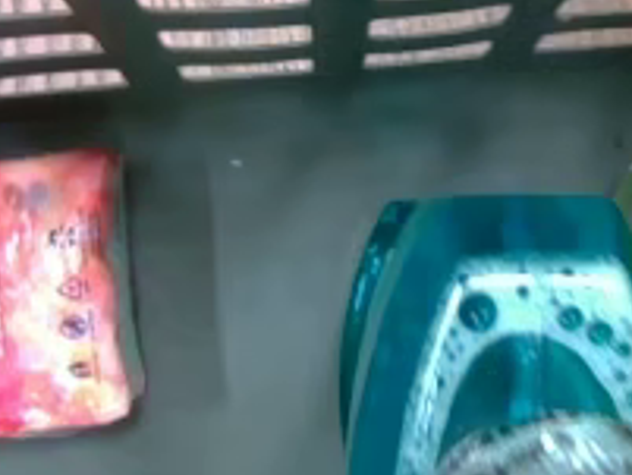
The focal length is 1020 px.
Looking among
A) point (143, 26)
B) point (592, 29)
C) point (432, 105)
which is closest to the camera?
point (143, 26)

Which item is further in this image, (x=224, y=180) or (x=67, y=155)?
(x=224, y=180)

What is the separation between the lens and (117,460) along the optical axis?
9.28 inches

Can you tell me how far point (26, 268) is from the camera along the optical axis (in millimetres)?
206

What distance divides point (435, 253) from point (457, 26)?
0.311 feet

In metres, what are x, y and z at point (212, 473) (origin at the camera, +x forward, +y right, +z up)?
(0.236, -0.021, -0.052)

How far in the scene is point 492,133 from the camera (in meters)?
0.23

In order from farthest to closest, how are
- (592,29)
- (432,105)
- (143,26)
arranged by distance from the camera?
(432,105), (592,29), (143,26)

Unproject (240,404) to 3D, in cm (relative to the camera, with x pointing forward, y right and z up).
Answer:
(23.6, -1.5, -3.7)

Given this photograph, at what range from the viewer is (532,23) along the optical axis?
0.632 feet

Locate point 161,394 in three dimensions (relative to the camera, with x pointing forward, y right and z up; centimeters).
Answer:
(23.7, -3.2, -3.4)

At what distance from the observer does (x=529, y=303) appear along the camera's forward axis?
10.1 centimetres

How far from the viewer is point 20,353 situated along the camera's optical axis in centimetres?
20.5

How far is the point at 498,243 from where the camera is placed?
0.341ft

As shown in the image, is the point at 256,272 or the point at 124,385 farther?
the point at 256,272

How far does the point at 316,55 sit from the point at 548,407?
117 mm

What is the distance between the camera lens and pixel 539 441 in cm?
8.1

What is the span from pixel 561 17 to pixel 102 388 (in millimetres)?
113

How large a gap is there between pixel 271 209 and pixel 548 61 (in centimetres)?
7.0

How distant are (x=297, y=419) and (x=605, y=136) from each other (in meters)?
0.10

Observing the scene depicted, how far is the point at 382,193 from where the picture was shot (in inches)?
9.29

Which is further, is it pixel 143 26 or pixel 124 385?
pixel 124 385

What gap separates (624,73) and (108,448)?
0.467ft
